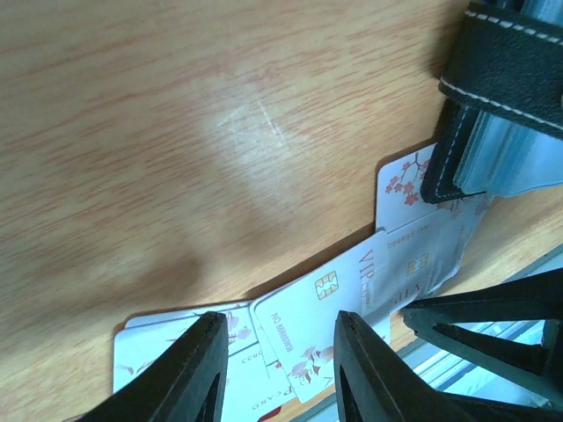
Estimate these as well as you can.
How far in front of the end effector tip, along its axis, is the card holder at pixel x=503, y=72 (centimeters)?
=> 2
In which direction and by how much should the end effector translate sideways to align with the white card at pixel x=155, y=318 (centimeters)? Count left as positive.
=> 4
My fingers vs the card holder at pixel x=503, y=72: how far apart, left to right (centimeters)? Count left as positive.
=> -5
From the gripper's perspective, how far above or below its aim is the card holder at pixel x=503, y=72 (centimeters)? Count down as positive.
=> -7
